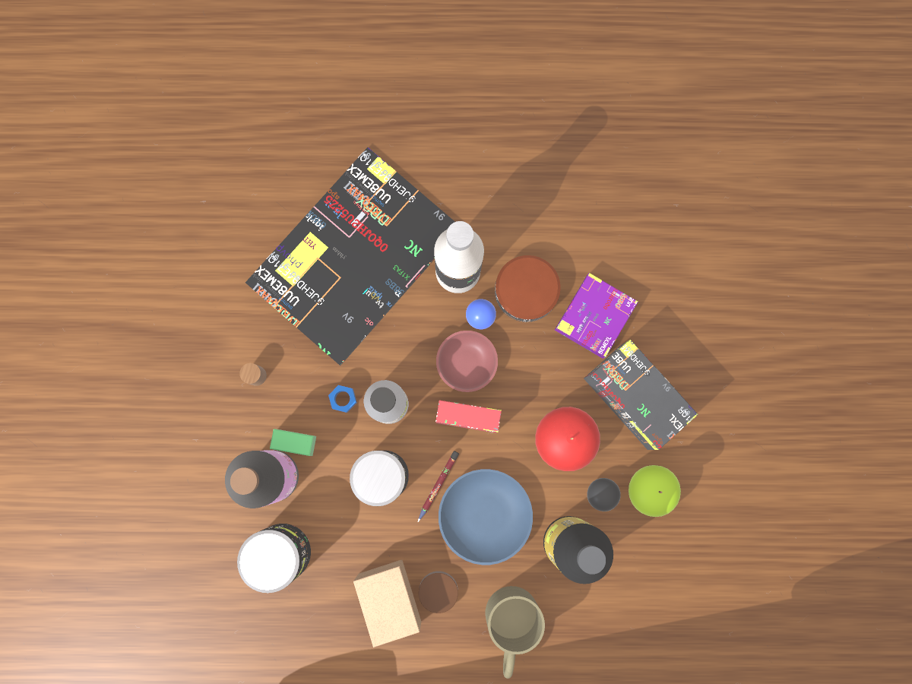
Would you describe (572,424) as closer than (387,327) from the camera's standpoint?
Yes

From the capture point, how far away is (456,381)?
1.308m

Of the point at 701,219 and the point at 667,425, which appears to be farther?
the point at 701,219

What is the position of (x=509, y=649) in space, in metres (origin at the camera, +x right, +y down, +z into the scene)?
(0.065, 0.373, 1.205)

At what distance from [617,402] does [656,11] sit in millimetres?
553

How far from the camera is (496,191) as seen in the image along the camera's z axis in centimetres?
134.5

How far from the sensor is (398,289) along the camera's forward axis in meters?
1.320

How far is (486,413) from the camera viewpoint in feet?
4.058

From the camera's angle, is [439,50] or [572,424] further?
[439,50]

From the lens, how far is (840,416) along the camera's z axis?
1316 millimetres

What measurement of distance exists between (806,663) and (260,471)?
0.741 meters

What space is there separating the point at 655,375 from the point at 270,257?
525 millimetres

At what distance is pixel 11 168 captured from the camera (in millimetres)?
1343

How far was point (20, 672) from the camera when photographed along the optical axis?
127.3 cm

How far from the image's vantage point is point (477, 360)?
4.318 ft

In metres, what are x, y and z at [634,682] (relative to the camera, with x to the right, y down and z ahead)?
(0.229, 0.438, 1.278)

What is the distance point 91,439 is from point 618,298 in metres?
0.716
